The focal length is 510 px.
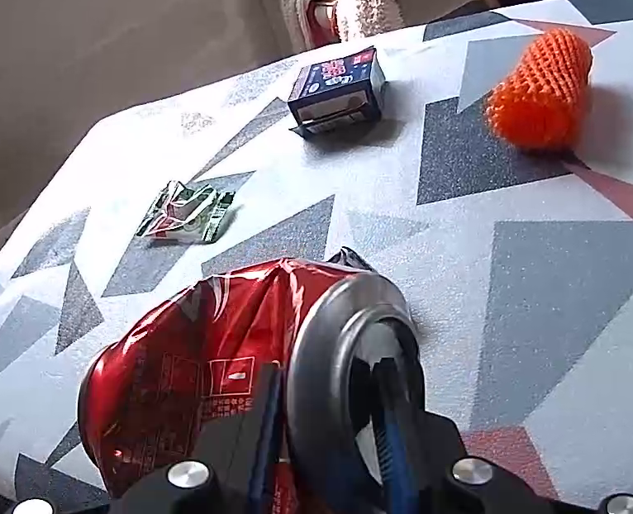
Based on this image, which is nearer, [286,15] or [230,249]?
[230,249]

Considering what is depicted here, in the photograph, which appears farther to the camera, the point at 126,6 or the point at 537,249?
the point at 126,6

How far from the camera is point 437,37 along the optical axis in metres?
0.54

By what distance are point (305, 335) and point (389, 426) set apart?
2.7cm

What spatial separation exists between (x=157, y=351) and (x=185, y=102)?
62.7cm

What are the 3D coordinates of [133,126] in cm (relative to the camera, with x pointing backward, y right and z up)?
(-69.9, -27.0, 19.1)

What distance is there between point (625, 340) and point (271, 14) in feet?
4.07

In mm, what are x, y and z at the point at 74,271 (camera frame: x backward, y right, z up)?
(-461, -238, -14)

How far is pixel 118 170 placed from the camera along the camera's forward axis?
23.62 inches

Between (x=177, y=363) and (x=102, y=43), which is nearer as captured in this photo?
(x=177, y=363)

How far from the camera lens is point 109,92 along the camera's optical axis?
4.054 ft

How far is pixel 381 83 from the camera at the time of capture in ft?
1.56

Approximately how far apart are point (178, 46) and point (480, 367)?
1274 mm

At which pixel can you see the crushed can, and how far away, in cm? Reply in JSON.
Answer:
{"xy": [178, 385], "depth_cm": 13.5}

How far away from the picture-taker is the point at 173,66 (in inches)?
50.07

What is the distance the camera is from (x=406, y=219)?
0.33 m

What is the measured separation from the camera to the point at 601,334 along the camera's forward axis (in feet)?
0.71

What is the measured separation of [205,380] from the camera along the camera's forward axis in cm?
13.5
